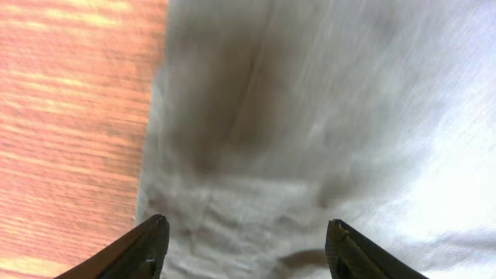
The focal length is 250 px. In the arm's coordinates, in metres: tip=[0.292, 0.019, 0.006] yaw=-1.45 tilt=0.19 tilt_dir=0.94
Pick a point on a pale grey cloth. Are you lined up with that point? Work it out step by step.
Pale grey cloth: pixel (322, 108)
Going straight down, the gripper lands at: (252, 201)
Gap right in the picture: about 0.026 m
Gap up in the picture: about 0.043 m
Picture right, in the arm's axes = (cos(yaw), sin(yaw)) = (cos(-1.45), sin(-1.45)) = (0.121, -0.993)
Picture up, in the arm's axes = (-sin(yaw), cos(yaw)) = (0.993, 0.121)
Move = gap right * picture right + gap up * picture up = 0.026 * (0.121, -0.993) + 0.043 * (0.993, 0.121) = (0.046, -0.021) m
New position = tip + move = (0.292, 0.019) + (0.046, -0.021) = (0.338, -0.002) m
Distance to move = sqrt(0.046^2 + (-0.021)^2) = 0.051 m
Lined up (within 0.02 m)? 0.051 >= 0.02, so no
